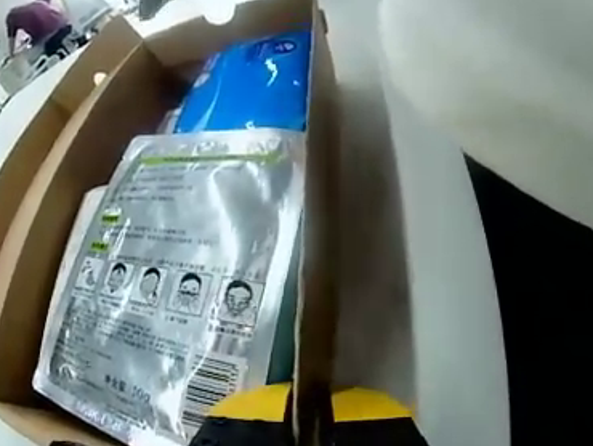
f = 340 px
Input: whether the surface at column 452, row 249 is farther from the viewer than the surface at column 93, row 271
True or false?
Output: true
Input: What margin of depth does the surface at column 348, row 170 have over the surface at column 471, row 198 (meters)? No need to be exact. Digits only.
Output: 0.03
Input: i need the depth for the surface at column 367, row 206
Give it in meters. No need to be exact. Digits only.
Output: 0.21
